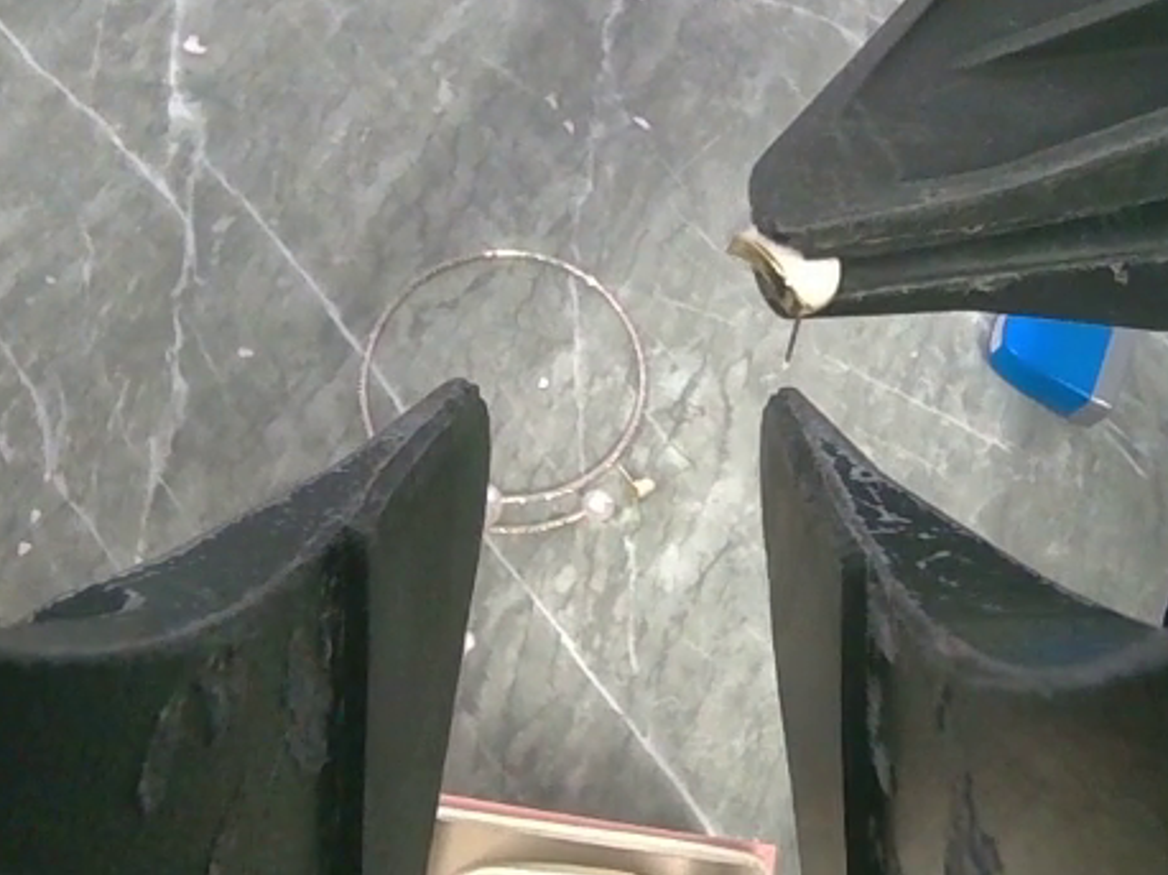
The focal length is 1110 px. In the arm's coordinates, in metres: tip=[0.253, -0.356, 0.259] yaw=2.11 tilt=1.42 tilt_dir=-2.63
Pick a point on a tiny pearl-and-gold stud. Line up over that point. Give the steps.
Tiny pearl-and-gold stud: pixel (784, 274)
Where the gripper would land: (509, 705)
Gap right in the image ≈ 0.014 m
Gap up in the image ≈ 0.007 m
Image right, in the arm's axes = (cos(yaw), sin(yaw)) = (cos(2.11), sin(2.11)) = (-0.513, 0.858)
Image up, in the arm's axes = (-sin(yaw), cos(yaw)) = (-0.858, -0.513)
Move = gap right × image right + gap up × image up = 0.014 × (-0.513, 0.858) + 0.007 × (-0.858, -0.513) = (-0.013, 0.008) m
Target = tip + move = (0.253, -0.356) + (-0.013, 0.008) = (0.240, -0.348) m
Distance to move = √((-0.013)² + 0.008²) = 0.015 m
Already lined up (within 0.02 m)? 0.015 < 0.02, so yes
